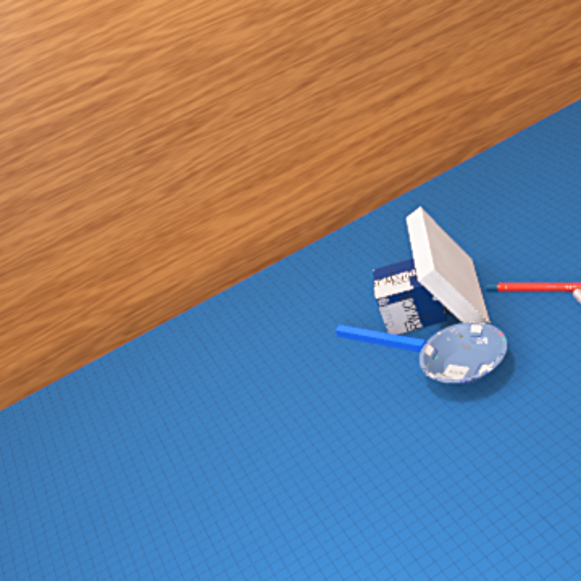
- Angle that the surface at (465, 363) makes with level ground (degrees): 0
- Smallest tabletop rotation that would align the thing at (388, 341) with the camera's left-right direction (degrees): 37
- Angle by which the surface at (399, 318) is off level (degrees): 90
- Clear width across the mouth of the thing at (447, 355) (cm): 8
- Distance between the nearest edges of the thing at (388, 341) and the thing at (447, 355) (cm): 2
